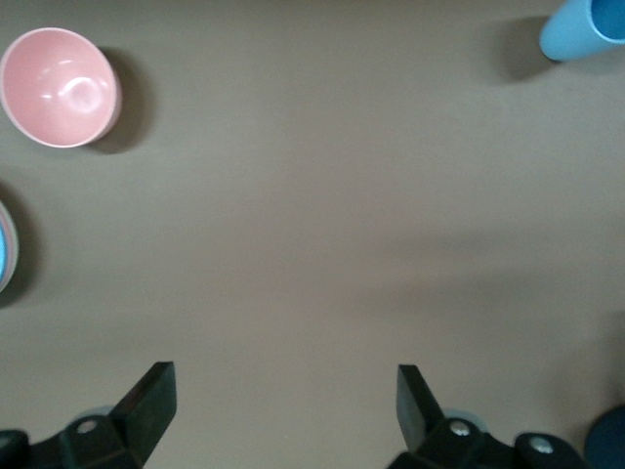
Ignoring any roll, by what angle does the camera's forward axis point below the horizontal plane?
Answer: about 81 deg
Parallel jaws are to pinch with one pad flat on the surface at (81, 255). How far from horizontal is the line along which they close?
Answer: about 90 deg
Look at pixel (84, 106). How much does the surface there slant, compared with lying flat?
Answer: about 3 deg
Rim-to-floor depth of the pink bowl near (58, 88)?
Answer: about 4.2 cm
